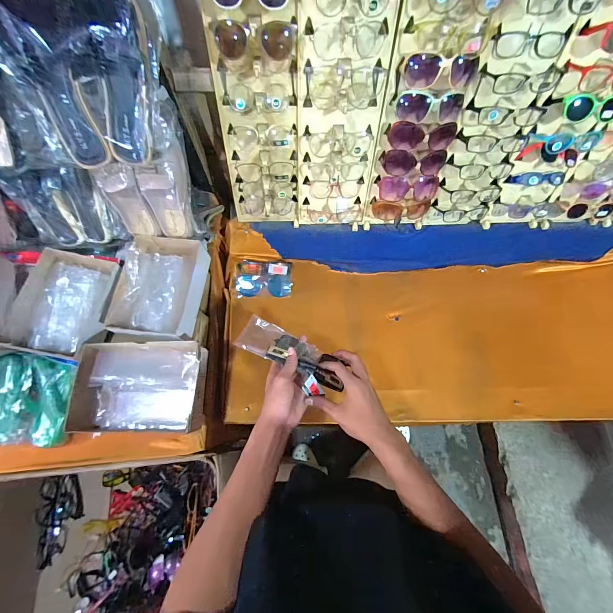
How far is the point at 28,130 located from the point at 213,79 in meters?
0.32

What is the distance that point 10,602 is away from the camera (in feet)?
2.27

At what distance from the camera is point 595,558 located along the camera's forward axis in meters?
1.07

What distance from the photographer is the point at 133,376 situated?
2.006 feet

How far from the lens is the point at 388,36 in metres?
0.54

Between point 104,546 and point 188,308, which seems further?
point 104,546

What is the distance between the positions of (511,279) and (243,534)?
2.834 feet

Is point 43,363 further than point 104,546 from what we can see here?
No

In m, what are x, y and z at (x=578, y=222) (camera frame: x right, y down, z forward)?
(0.726, -0.225, 0.819)

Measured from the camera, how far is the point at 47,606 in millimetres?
729

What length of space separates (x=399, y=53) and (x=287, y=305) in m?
0.60

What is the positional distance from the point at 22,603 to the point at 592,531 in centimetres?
175.3

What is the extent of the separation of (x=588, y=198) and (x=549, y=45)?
389 mm

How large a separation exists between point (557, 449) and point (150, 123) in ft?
5.45

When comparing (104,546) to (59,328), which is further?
(104,546)

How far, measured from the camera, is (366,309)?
887mm

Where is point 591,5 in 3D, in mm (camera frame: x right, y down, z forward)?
(453, -479, 488)

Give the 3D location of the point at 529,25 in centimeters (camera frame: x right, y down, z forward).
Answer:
(39.1, -49.3, 53.8)

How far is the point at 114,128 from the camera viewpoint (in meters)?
0.48

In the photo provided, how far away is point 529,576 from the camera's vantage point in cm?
109.8

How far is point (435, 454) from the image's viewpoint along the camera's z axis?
4.320ft
